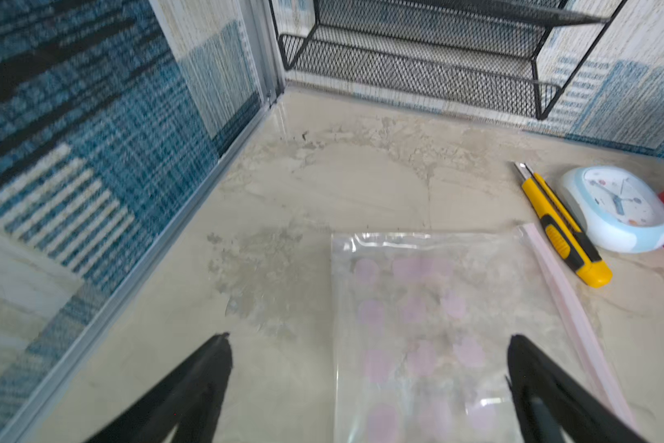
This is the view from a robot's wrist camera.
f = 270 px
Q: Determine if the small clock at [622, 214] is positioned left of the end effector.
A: no
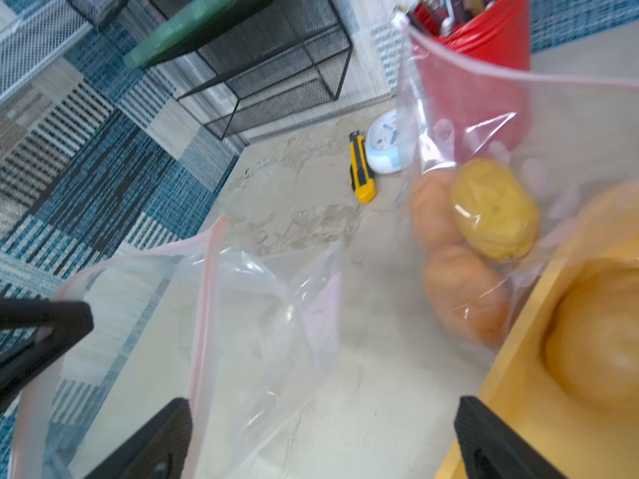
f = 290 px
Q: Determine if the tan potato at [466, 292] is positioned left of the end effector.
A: no
